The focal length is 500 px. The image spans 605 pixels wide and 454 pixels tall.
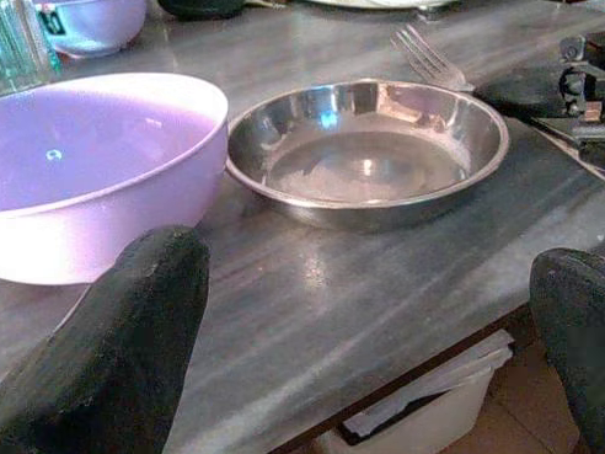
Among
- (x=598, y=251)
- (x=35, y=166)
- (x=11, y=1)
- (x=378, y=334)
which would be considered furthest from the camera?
(x=11, y=1)

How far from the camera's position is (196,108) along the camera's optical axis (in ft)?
0.868

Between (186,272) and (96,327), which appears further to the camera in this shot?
(186,272)

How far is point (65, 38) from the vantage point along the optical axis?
0.521m

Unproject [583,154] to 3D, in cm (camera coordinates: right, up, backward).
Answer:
(16.7, 4.3, -28.3)

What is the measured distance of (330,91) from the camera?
0.335m

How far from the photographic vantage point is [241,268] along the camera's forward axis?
23.7cm

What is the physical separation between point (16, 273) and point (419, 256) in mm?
170

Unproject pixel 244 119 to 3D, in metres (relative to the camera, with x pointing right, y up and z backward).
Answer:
(-0.035, 0.065, -0.304)

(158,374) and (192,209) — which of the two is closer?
(158,374)

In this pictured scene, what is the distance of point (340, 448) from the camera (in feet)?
2.293

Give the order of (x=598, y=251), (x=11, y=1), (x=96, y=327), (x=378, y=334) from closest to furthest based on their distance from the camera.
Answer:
(x=96, y=327) → (x=378, y=334) → (x=598, y=251) → (x=11, y=1)

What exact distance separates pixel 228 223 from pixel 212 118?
5.5 cm

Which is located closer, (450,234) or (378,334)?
(378,334)

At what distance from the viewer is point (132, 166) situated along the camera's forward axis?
0.897ft

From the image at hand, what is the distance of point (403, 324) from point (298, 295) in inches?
1.88

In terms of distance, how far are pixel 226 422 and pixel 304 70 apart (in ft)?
1.205

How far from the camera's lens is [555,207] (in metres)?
0.252

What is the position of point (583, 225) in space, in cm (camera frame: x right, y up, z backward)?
(14.0, 0.1, -23.8)

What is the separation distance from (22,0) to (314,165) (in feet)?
0.871

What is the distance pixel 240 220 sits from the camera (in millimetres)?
267

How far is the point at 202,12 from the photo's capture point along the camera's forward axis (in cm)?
65.8

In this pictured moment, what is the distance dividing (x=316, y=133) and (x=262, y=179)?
59mm
